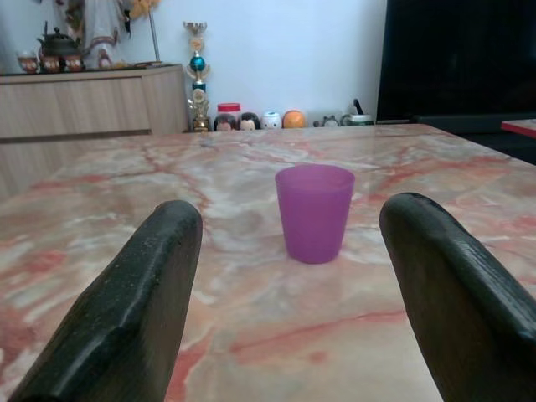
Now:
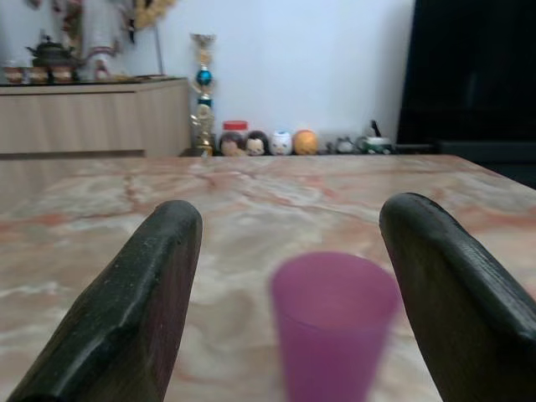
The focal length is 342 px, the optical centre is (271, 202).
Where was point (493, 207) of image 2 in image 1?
[445, 157]
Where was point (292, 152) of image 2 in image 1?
[282, 128]
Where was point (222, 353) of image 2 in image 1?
[243, 240]
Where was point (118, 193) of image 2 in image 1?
[139, 160]
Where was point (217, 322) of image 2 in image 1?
[237, 226]
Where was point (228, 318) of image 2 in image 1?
[244, 224]
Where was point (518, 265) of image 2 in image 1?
[453, 189]
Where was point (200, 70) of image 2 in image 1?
[193, 57]
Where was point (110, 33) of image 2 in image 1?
[110, 23]
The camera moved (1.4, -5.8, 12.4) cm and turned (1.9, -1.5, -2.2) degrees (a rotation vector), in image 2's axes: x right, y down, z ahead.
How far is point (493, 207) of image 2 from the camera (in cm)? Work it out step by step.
Match in image 1: (445, 157)
Lens distortion: small
Corrected for the turn = (445, 157) rotated by (-1.9, 1.5, 2.2) degrees = (457, 175)
Shift in x = 457 - 493 = -36 px
Pixels from centre = 457 - 271 = 186 px
Depth = (focal length * move right - pixels from centre * move ahead) / shift = (342 * 1.4 - 186 * 12.4) / (-36) = (478.8 - 2306.4) / (-36) = -1827.6 / (-36) = 50.8 cm
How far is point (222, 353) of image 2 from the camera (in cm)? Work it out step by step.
Match in image 1: (243, 240)
Lens distortion: small
Corrected for the turn = (243, 240) rotated by (-1.9, 1.5, 2.2) degrees = (250, 251)
Shift in y = 251 - 353 = -102 px
Pixels from centre = 251 - 202 = 49 px
Depth = (focal length * move down - pixels from centre * move ahead) / shift = (342 * (-5.8) - 49 * 12.4) / (-102) = (-1983.6 - 607.6) / (-102) = -2591.2 / (-102) = 25.4 cm
